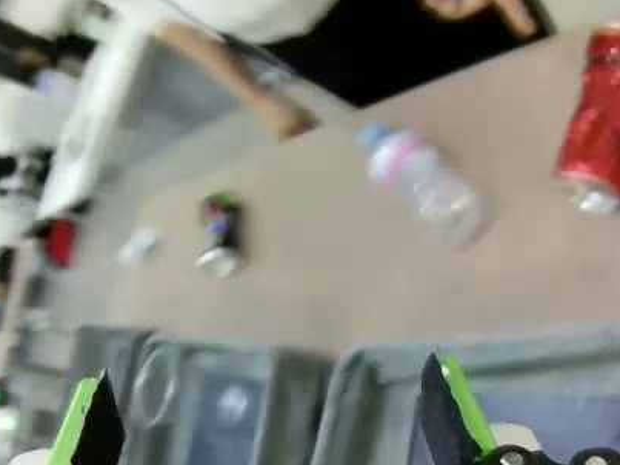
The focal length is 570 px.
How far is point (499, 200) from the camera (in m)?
0.44
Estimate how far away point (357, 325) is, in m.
0.54
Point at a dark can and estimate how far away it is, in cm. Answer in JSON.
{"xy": [220, 208], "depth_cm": 78.5}
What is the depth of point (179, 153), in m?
3.67
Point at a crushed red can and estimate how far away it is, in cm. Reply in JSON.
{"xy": [597, 159], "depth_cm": 32.6}
